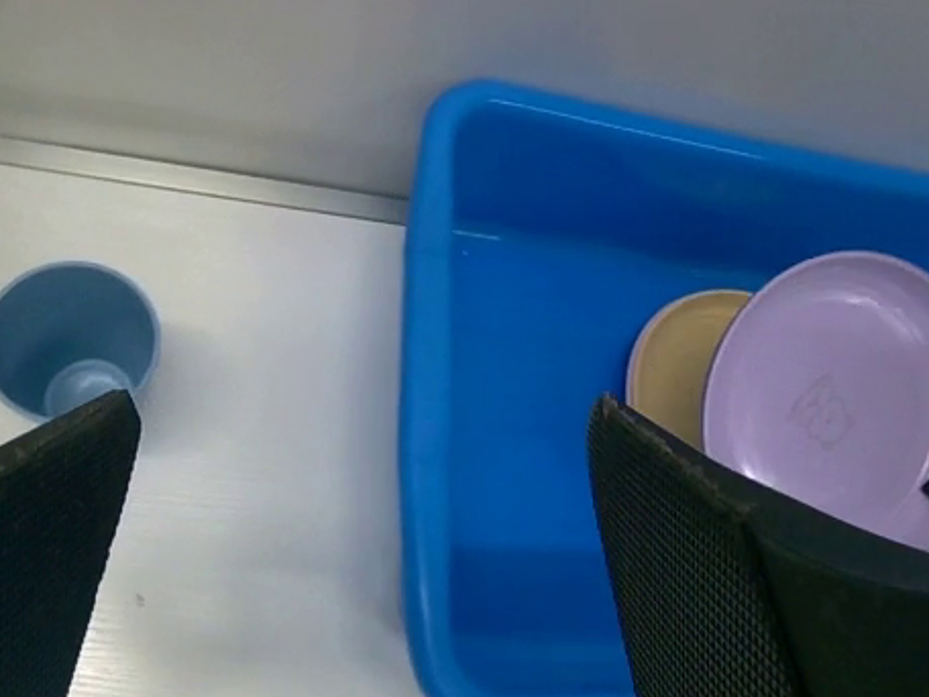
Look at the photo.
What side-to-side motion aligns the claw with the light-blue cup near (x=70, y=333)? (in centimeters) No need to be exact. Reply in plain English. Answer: The lateral offset of the light-blue cup near (x=70, y=333) from the gripper fingertips is 19 cm left.
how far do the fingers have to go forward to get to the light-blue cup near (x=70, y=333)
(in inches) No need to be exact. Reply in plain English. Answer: Along the gripper's pointing direction, the light-blue cup near (x=70, y=333) lies ahead of the fingertips by 8 in.
